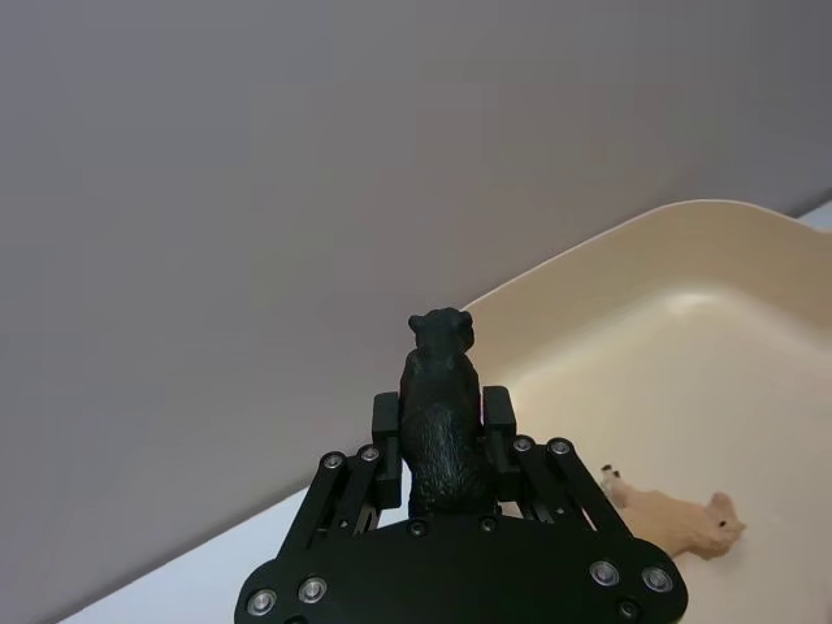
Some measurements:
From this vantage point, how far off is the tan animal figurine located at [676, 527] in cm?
24.6 cm
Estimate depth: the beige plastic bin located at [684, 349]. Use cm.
35.9 cm
